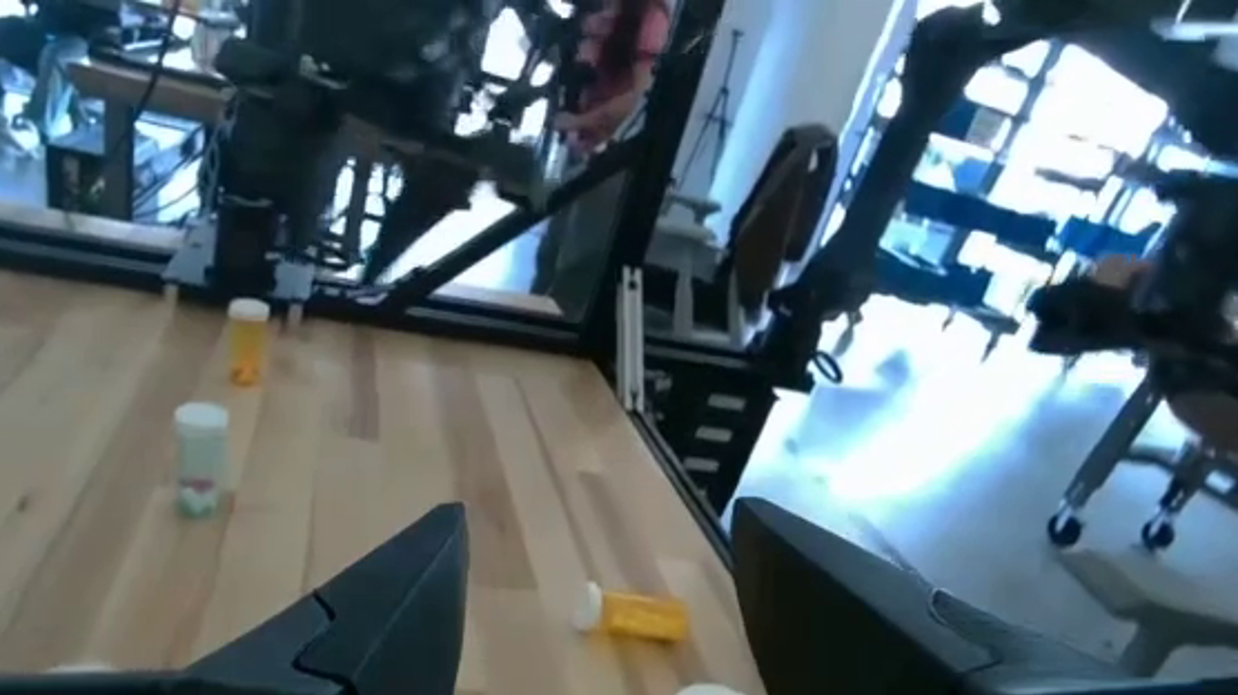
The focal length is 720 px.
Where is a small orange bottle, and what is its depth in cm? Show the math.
Location: (642, 615)
Edge pixels: (578, 605), (686, 618)
Size in the image = √((686 − 578)² + (618 − 605)²) = 109 px
Real size ≈ 6.4 cm
Distance = focal length × real size / size in the image = 720 × 6.4 / 109 = 42.3 cm
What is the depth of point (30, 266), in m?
0.63
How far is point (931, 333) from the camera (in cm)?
466.6
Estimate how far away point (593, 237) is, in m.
0.81
